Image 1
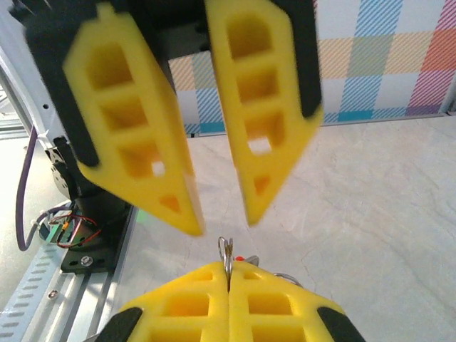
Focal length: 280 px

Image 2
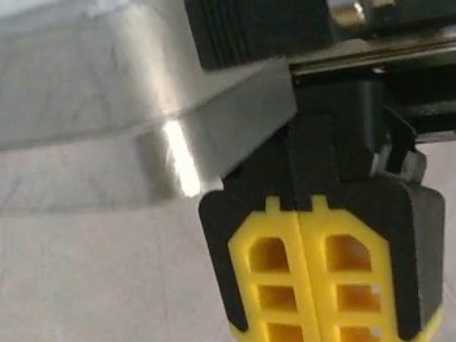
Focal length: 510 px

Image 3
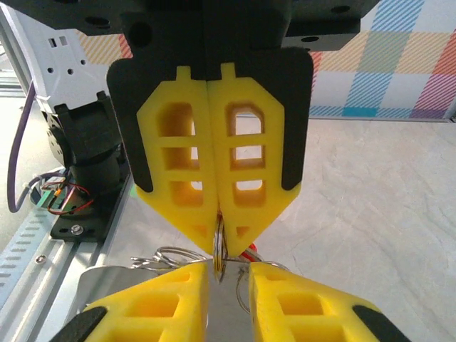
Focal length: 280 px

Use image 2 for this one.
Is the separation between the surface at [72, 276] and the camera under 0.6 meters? Yes.
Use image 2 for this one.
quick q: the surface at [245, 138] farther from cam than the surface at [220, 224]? No.
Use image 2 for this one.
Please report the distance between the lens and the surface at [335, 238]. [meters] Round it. Approximately 0.11 meters.
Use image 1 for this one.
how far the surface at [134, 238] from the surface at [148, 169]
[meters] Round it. I'd say 0.34 meters.
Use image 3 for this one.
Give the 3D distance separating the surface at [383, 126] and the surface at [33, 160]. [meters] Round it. Best guess: 0.68 meters.
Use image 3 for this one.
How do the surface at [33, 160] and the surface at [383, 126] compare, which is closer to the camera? Should be the surface at [33, 160].
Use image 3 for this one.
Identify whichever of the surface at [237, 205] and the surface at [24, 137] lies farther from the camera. That's the surface at [24, 137].
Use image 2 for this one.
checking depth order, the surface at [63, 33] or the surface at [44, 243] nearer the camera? Should be the surface at [63, 33].
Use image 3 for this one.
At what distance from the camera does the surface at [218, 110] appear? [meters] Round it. About 0.07 meters.
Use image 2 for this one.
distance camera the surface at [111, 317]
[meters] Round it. About 0.35 meters.
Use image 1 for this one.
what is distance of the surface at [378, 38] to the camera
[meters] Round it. About 0.60 meters.
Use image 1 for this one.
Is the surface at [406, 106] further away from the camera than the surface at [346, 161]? Yes.
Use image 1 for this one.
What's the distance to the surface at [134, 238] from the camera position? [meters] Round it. Somewhere near 0.40 meters.
